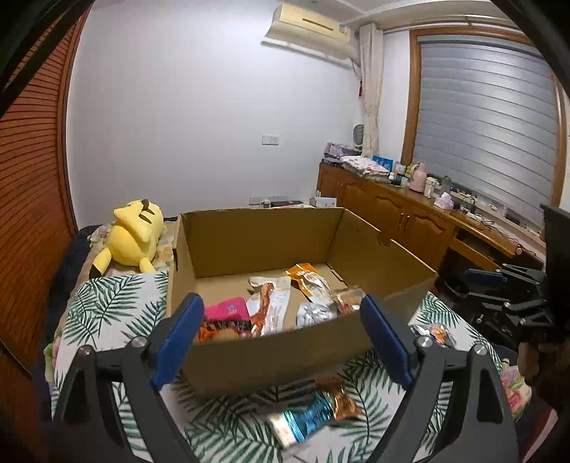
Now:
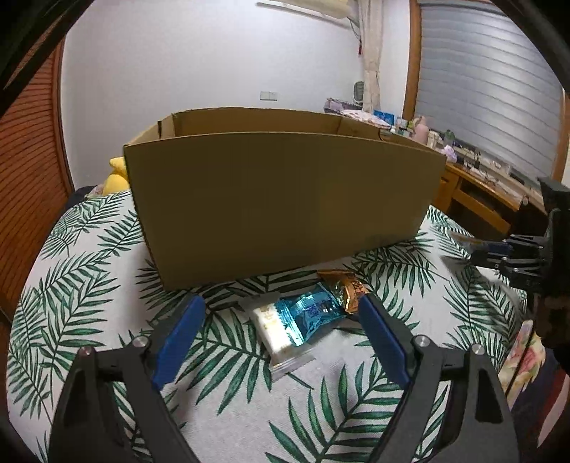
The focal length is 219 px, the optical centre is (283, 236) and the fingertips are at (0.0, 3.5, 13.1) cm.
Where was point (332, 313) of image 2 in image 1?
[325, 419]
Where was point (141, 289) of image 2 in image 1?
[177, 394]
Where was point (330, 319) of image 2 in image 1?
[323, 422]
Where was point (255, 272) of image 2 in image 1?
[268, 386]
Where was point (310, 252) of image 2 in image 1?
[311, 365]
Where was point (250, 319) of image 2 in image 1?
[266, 422]
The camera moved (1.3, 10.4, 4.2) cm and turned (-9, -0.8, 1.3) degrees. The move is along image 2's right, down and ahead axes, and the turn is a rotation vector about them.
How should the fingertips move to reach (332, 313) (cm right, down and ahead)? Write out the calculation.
In image 1: (325, 419)
Lens distortion: too large to triangulate
Depth ~ 14.8 cm
Right of the camera ~ 3.6 cm
Down from the camera ~ 5.5 cm
Offset = (right, down, depth) - fingertips = (3.6, 5.5, 14.8) - (0.0, 3.5, 13.1) = (3.6, 2.0, 1.7) cm
Between the fingers? no
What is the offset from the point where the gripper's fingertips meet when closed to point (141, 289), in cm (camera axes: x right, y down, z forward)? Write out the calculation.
In image 1: (177, 394)
Lens distortion: too large to triangulate
Depth ~ 16.1 cm
Right of the camera ~ -12.6 cm
Down from the camera ~ 4.6 cm
Offset = (right, down, depth) - fingertips = (-12.6, 4.6, 16.1) - (0.0, 3.5, 13.1) = (-12.6, 1.1, 3.0) cm
Between the fingers? no
